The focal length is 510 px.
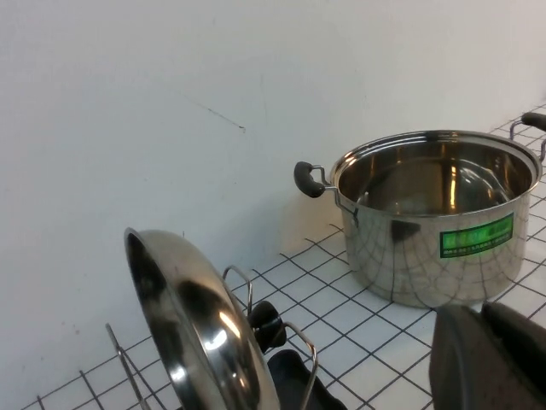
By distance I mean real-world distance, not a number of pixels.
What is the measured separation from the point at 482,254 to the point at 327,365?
0.636 feet

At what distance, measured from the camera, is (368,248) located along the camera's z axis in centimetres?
56.5

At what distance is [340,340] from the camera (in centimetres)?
55.3

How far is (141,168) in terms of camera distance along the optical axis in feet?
1.703

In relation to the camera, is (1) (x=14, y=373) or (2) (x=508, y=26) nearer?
(1) (x=14, y=373)

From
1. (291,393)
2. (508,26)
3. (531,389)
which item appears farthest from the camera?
(508,26)

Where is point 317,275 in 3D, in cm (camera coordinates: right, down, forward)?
(6.0, 8.0, 64.8)

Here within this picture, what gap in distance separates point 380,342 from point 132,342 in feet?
0.913

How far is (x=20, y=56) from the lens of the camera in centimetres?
42.0

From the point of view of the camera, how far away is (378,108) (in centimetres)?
68.0

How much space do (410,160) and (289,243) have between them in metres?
0.187

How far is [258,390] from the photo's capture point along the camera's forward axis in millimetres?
287

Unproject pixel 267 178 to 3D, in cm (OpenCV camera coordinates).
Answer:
(-0.3, -4.0, 61.8)

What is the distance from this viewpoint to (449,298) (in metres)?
0.559

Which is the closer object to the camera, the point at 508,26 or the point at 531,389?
the point at 531,389

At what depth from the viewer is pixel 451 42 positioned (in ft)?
2.334

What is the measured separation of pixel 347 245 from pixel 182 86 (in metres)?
0.260

